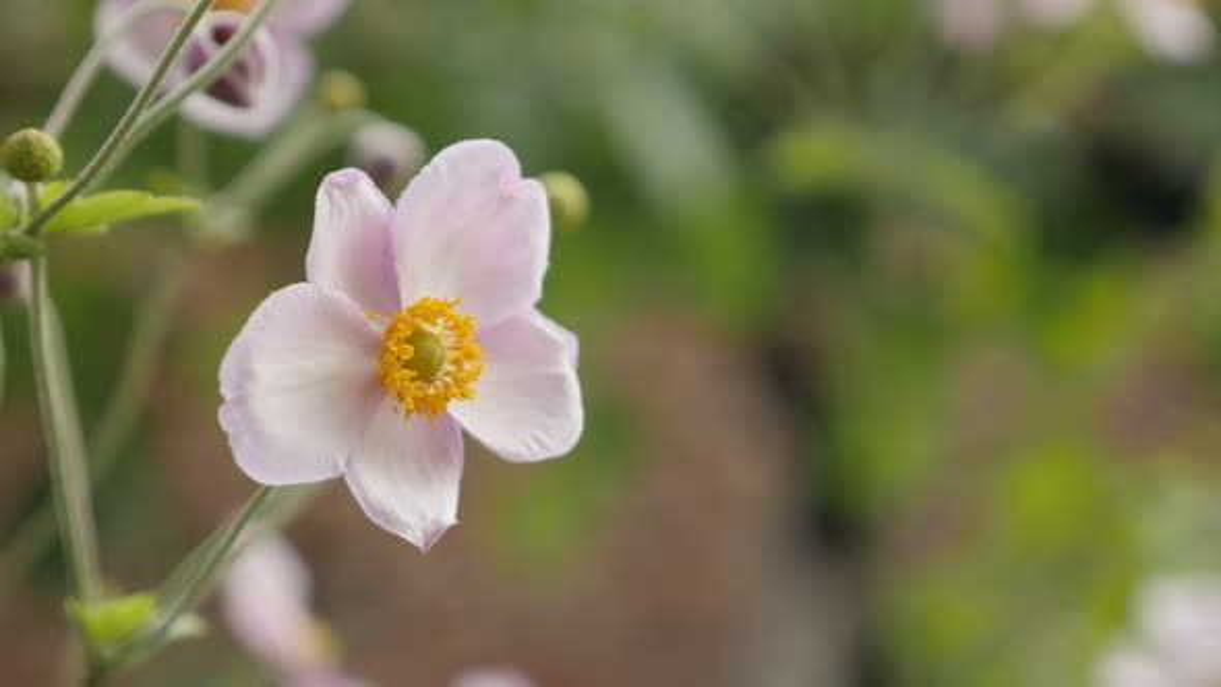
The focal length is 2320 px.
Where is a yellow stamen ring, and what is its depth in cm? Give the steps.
Pixel: (429, 356)
Edges: (425, 414), (435, 299)
Size in pixels = sqrt((435 - 425)**2 + (414 - 299)**2) = 115 px
Real size ~ 1.9 cm
Distance = focal length * real size / size in pixels = 2320 * 1.9 / 115 = 38.3 cm
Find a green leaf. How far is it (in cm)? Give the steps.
Pixel: (110, 210)
Edges: (44, 203), (197, 201)
Size in pixels = sqrt((197 - 44)**2 + (203 - 201)**2) = 153 px
Real size ~ 2.3 cm
Distance = focal length * real size / size in pixels = 2320 * 2.3 / 153 = 34.9 cm
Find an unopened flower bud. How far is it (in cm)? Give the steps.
Pixel: (388, 156)
Edges: (354, 135), (414, 172)
Size in pixels = sqrt((414 - 354)**2 + (172 - 135)**2) = 70 px
Real size ~ 1.3 cm
Distance = focal length * real size / size in pixels = 2320 * 1.3 / 70 = 43.1 cm
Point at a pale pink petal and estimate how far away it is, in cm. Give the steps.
Pixel: (299, 385)
Edges: (272, 483), (325, 290)
Size in pixels = sqrt((325 - 272)**2 + (483 - 290)**2) = 200 px
Real size ~ 3.0 cm
Distance = focal length * real size / size in pixels = 2320 * 3.0 / 200 = 34.8 cm
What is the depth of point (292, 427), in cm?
34.5
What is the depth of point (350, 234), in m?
0.352
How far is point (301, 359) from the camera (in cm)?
34.7
